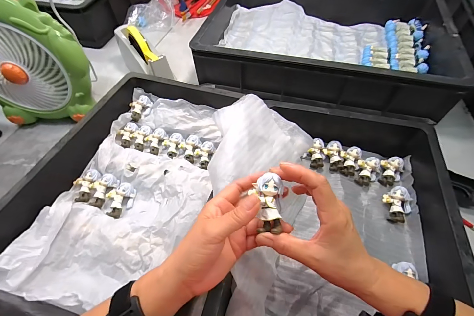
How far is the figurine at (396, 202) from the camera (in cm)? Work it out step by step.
Edges: (396, 186), (396, 222)
Actual size ~ 6.5 cm
Size in the image = 222 - 186 = 36 px
Focal length ~ 240 px
Depth = focal length * actual size / size in the image = 240 * 6.5 / 36 = 43.3 cm
